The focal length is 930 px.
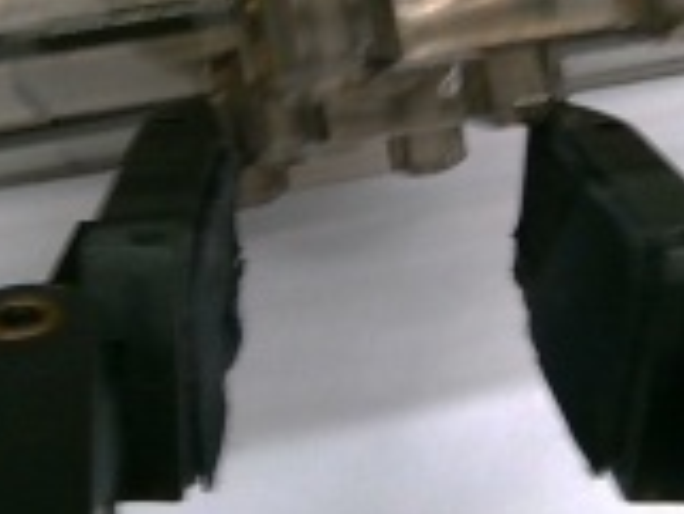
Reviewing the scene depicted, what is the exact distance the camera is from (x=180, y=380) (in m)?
0.08

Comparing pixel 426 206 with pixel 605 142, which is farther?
pixel 426 206

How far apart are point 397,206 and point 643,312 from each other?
2.75 inches

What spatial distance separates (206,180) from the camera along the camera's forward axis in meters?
0.08

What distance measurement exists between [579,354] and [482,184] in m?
0.06

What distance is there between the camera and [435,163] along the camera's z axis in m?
0.11

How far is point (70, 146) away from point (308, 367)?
5.7 centimetres

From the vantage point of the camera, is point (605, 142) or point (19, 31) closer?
point (19, 31)

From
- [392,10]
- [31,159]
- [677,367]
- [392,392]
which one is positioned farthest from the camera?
[392,392]

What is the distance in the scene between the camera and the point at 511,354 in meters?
0.15

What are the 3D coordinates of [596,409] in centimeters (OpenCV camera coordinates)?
(2.4, 1.4, 8.8)

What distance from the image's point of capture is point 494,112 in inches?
3.16

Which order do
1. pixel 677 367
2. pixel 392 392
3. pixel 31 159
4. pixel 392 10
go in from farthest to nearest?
pixel 392 392 > pixel 31 159 > pixel 677 367 > pixel 392 10

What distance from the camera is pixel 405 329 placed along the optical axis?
5.70 inches

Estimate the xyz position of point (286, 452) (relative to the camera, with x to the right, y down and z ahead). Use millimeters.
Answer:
(-8, 29, 142)

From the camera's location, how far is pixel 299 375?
14.2 centimetres

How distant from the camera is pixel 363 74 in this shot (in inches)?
1.91

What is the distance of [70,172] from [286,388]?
1.82 inches

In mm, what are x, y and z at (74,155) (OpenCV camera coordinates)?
(-31, -12, 106)

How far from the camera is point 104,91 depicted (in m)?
0.08

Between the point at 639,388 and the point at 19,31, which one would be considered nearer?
the point at 19,31
